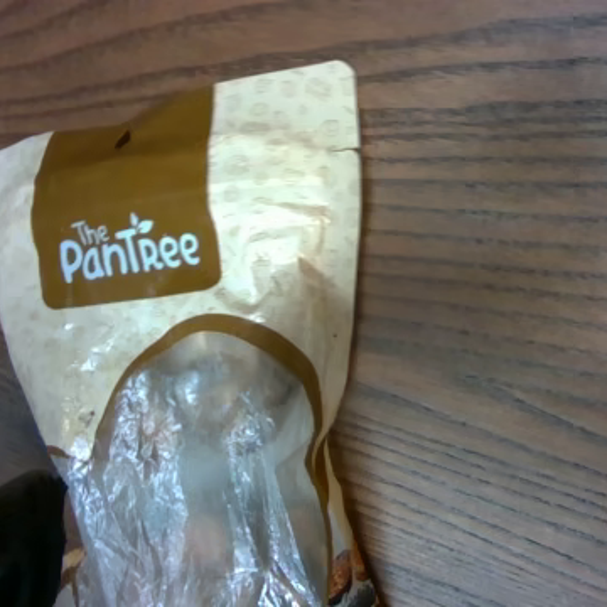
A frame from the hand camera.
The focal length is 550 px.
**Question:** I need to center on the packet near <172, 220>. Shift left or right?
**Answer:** Left.

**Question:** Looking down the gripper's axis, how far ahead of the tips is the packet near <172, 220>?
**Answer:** Approximately 8.3 cm.

